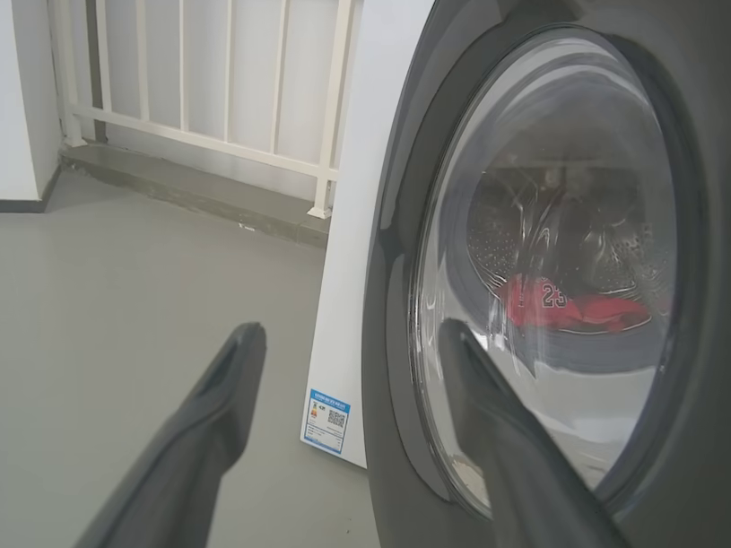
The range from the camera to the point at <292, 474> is 0.7m.
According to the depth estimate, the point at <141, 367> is 0.9m from the camera.
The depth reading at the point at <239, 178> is 1.6m.
